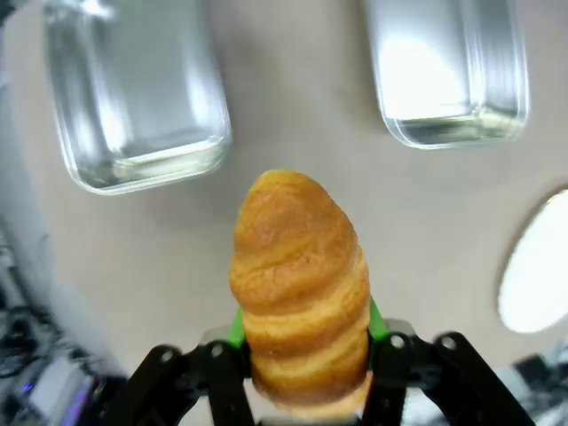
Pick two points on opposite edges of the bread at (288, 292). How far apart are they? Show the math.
Real span ≈ 4.7 cm
Edge pixels: (232, 292), (368, 292)
Span in pixels = 368 - 232 = 136 px
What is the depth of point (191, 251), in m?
0.30
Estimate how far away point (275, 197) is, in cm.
9.8
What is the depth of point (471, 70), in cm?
23.9
